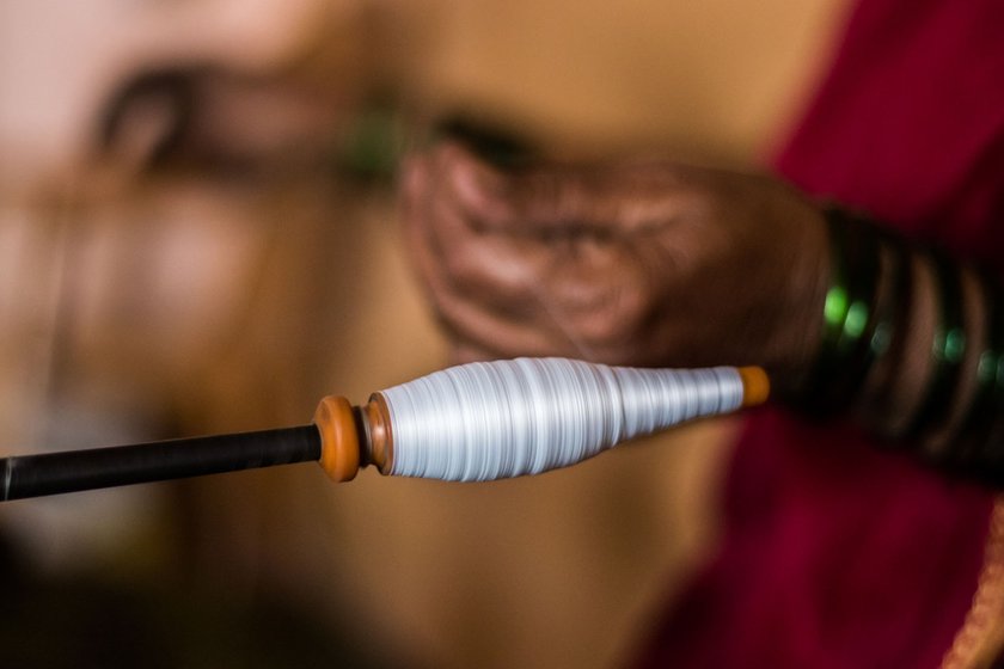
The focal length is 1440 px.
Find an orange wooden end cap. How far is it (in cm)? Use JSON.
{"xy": [337, 439], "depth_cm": 37.2}
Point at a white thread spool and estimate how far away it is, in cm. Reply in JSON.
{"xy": [543, 412], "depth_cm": 39.4}
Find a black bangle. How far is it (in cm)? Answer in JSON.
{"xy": [942, 351], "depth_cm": 45.1}
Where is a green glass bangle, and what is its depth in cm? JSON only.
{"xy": [844, 317], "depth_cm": 44.7}
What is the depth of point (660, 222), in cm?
43.7
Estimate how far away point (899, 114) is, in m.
0.567
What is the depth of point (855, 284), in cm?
44.7
